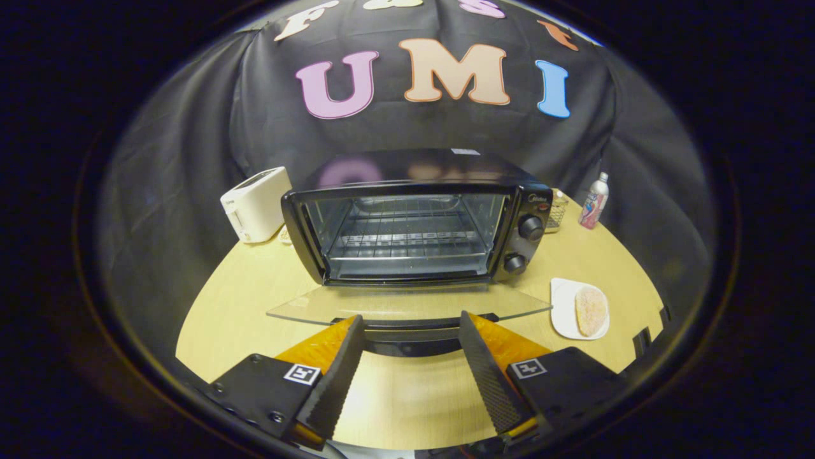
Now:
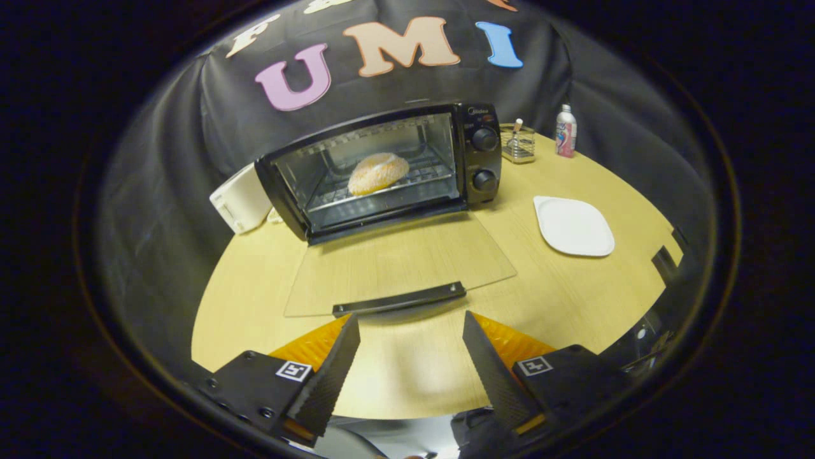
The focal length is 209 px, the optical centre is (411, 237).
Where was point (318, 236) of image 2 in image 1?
[335, 281]
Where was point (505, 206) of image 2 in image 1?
[524, 284]
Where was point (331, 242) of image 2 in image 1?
[347, 288]
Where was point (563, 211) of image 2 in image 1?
[573, 294]
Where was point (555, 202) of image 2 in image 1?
[570, 285]
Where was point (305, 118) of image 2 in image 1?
[337, 132]
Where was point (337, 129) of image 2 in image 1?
[387, 189]
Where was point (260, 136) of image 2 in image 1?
[286, 138]
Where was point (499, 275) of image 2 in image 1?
hidden
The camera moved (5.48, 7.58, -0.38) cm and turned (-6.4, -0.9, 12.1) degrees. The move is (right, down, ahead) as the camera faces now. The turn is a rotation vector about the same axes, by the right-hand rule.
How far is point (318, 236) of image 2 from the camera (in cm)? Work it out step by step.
In image 1: (335, 281)
Lens distortion: too large to triangulate
Depth ≈ 33.0 cm
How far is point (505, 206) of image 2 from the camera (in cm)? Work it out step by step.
In image 1: (524, 284)
Lens distortion: too large to triangulate
Depth ≈ 35.0 cm
